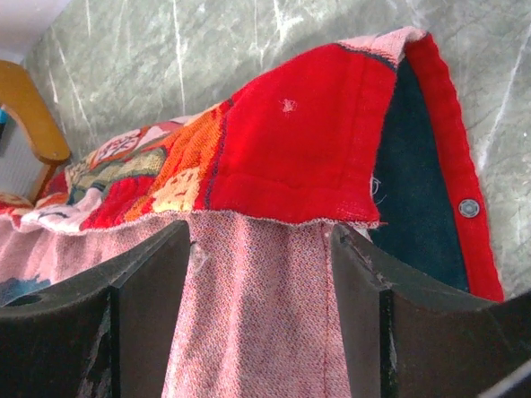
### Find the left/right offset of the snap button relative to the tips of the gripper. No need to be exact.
Close to 0.12 metres right.

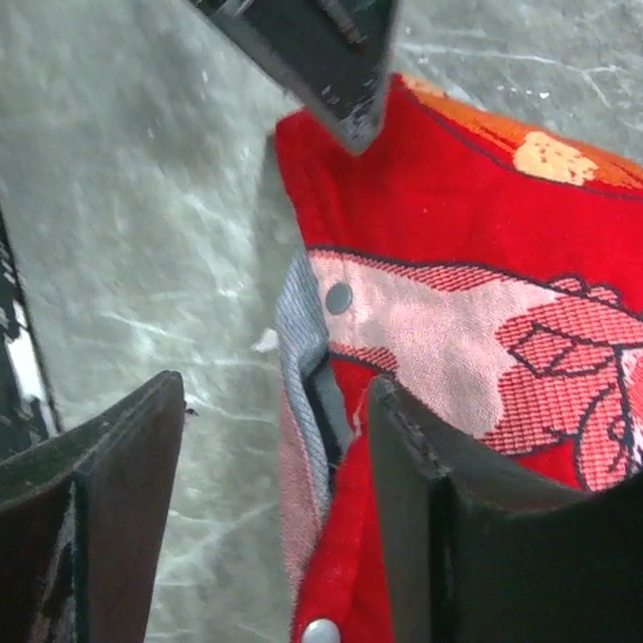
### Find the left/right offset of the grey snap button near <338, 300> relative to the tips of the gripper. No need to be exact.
Close to 0.02 metres right.

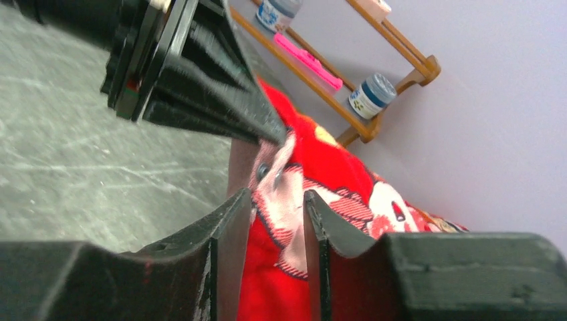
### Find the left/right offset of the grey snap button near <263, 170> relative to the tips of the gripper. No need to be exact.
Close to 0.01 metres left.

